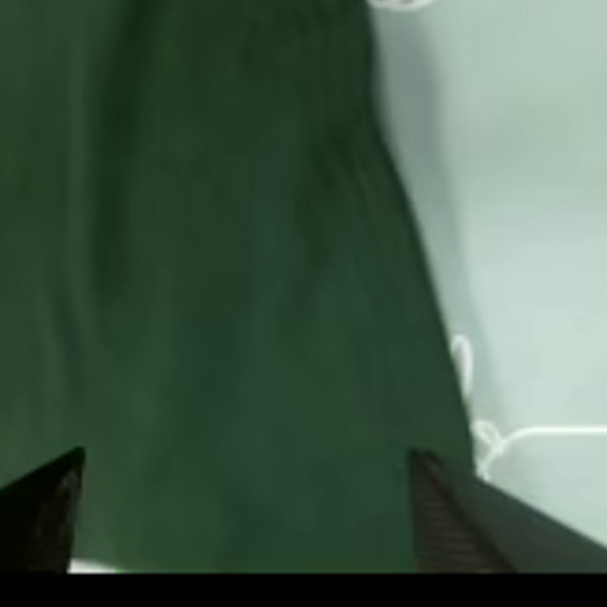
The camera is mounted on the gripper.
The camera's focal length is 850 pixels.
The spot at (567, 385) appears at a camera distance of 22.8 centimetres.
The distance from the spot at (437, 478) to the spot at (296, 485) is 12.1 centimetres.
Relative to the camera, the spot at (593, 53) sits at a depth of 19.8 centimetres.
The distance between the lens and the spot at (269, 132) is 25.2 centimetres.
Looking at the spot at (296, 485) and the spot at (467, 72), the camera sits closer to the spot at (467, 72).
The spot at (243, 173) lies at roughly 26.3 centimetres from the camera.
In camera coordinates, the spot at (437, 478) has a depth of 17.8 centimetres.
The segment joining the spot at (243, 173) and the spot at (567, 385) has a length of 11.2 centimetres.
